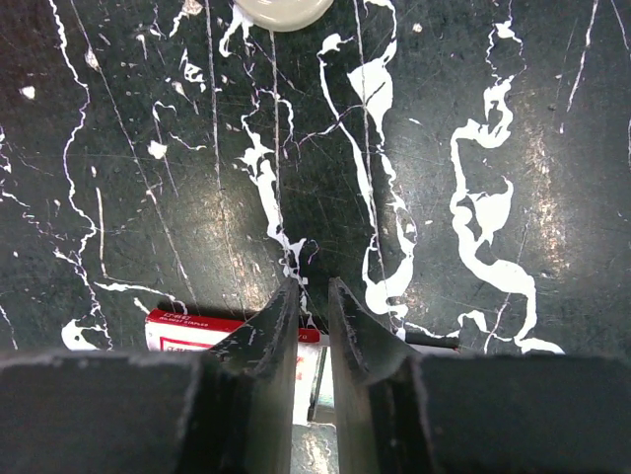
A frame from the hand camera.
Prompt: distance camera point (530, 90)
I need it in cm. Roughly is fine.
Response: approximately 13 cm

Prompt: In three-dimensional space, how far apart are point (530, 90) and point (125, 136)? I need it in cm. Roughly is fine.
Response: approximately 14 cm

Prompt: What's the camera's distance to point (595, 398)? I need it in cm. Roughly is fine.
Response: approximately 3 cm

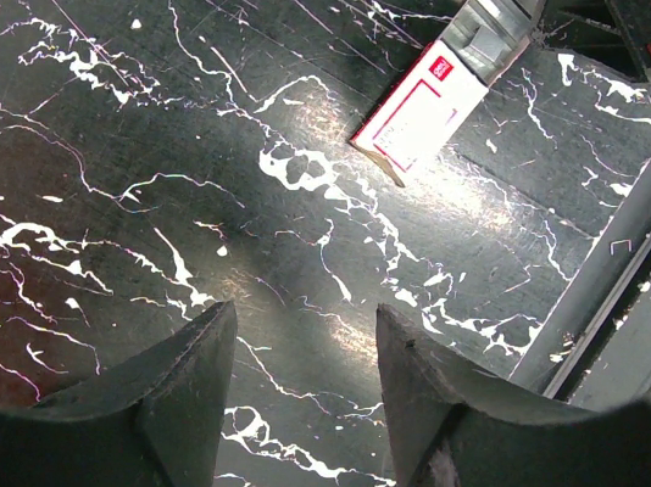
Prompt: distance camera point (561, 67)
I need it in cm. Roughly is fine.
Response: approximately 27 cm

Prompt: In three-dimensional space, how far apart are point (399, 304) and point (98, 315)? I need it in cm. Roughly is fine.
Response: approximately 18 cm

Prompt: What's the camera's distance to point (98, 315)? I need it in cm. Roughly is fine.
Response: approximately 27 cm

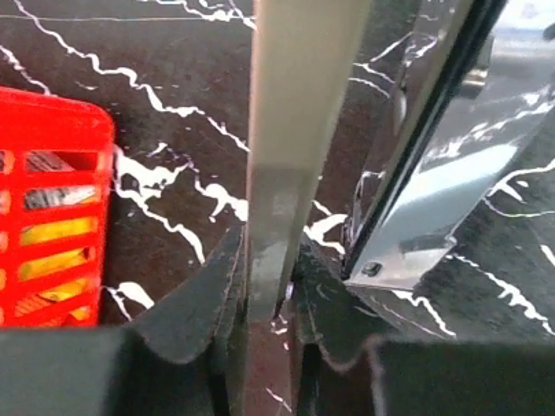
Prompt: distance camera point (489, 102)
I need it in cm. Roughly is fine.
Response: approximately 10 cm

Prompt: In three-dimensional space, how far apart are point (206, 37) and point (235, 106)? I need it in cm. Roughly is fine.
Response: approximately 3 cm

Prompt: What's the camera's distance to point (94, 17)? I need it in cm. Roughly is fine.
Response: approximately 25 cm

